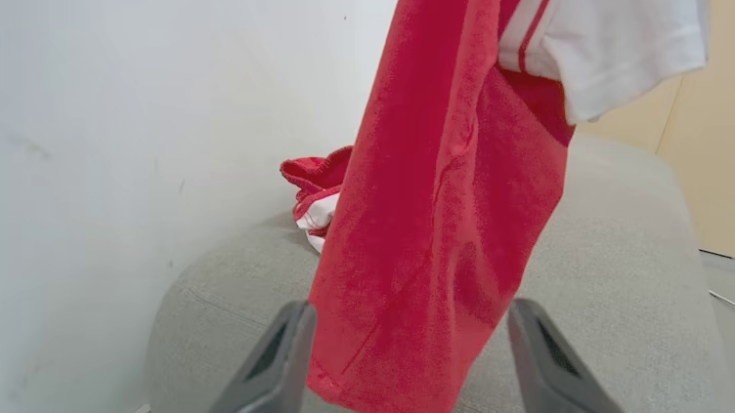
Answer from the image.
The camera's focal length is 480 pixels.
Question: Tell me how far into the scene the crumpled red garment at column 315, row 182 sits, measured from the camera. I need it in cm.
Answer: 51.5 centimetres

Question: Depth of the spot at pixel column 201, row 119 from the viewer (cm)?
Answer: 62.7 centimetres

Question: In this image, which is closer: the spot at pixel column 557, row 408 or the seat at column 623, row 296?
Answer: The spot at pixel column 557, row 408

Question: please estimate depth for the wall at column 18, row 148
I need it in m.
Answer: 0.439 metres

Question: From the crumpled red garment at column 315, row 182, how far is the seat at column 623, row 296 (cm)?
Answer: 33.2 centimetres

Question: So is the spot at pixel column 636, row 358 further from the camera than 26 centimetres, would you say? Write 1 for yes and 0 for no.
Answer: 1

